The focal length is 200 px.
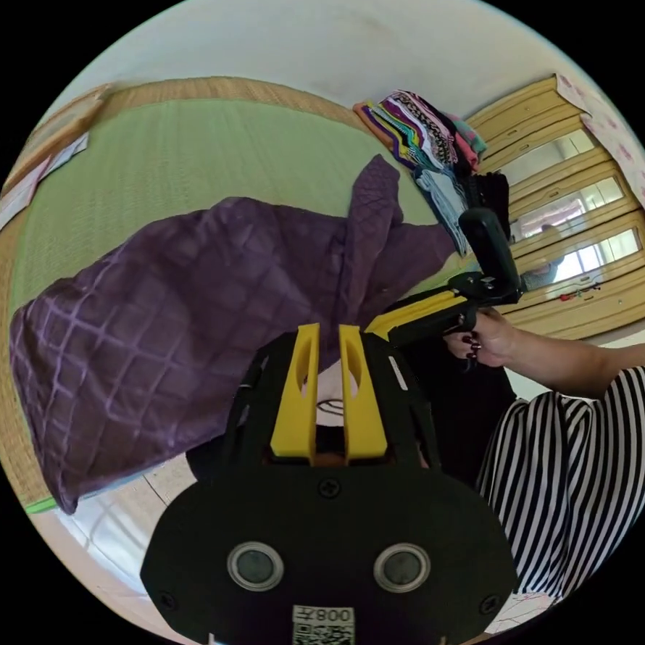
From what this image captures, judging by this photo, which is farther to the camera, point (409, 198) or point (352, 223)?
point (409, 198)

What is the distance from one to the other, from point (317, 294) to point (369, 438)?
13.12 inches

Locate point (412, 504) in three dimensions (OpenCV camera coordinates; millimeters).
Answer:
(24, 50, 38)

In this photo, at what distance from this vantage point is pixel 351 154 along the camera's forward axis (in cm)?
69.9

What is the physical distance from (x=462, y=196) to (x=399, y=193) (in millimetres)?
856

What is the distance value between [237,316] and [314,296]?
5.69 inches

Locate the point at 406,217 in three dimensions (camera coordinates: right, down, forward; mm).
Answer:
(342, -440, 744)

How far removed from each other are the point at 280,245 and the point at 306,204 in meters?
0.221

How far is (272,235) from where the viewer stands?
0.346 meters

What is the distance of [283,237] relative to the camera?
0.362m

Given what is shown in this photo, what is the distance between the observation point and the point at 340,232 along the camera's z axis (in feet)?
1.515

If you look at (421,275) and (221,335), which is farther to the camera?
(421,275)

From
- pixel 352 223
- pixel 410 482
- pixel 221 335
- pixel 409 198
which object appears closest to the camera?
pixel 410 482

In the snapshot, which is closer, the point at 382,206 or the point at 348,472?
the point at 348,472

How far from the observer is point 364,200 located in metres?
0.565

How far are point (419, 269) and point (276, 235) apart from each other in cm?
47.9

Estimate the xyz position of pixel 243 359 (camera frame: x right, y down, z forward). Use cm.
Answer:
(-12.0, 5.4, 29.0)

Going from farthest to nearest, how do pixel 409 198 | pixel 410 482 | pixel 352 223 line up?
pixel 409 198
pixel 352 223
pixel 410 482

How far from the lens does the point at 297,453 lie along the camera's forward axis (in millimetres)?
60

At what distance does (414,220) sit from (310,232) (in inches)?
24.45

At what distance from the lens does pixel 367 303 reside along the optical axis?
45.0 centimetres

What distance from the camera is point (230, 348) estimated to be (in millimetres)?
287

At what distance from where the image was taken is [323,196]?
0.528 m
